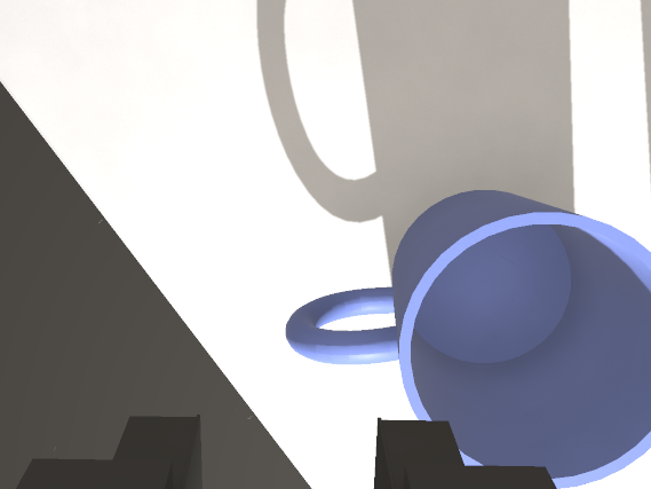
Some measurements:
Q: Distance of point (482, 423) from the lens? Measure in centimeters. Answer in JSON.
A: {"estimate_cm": 23.9}
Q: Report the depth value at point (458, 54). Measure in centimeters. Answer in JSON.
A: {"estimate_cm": 30.2}
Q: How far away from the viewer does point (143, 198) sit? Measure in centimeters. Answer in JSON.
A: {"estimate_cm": 31.8}
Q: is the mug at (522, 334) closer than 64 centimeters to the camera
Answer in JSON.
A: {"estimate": true}
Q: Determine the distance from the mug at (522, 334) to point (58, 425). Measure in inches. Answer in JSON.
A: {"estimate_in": 43.6}
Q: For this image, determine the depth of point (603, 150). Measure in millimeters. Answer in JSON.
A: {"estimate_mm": 303}
